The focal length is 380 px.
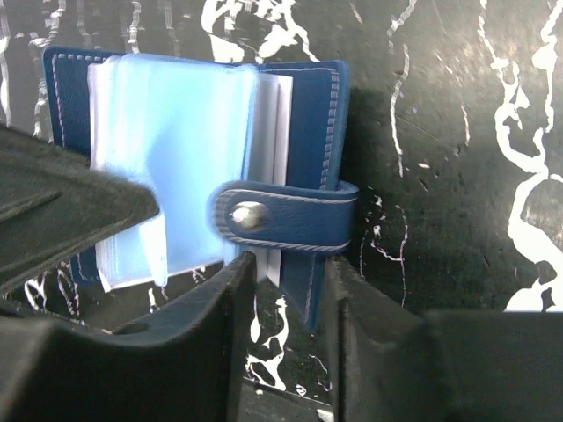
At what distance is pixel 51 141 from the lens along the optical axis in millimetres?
274

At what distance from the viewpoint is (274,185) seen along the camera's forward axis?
122 mm

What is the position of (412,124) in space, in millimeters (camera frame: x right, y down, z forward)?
(56, -37, 159)

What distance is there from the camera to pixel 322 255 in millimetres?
128

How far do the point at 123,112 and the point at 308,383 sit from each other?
0.546 feet

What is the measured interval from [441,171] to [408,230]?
0.030 meters

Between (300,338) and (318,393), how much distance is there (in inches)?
1.32

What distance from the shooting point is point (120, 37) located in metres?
0.226

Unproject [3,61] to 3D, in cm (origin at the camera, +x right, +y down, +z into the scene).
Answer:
(-19.5, -10.6, 28.2)

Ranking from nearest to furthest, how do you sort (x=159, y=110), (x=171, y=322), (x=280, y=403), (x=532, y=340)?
(x=532, y=340) < (x=171, y=322) < (x=159, y=110) < (x=280, y=403)

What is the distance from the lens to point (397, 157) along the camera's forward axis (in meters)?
0.165

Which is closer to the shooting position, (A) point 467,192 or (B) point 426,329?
(B) point 426,329

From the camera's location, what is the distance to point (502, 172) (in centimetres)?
14.6

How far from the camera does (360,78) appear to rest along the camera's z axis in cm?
16.6

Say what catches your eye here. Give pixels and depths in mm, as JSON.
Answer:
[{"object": "card holder", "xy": [313, 115], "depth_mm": 132}]

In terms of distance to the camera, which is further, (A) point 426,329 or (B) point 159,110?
(B) point 159,110

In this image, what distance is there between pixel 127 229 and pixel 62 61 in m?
0.068

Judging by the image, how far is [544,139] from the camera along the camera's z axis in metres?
0.137
